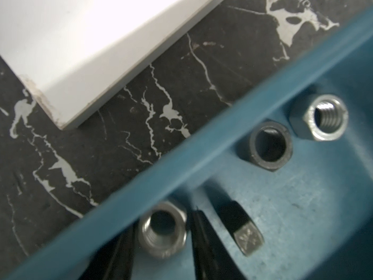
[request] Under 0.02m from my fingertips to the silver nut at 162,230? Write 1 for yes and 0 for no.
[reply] 1
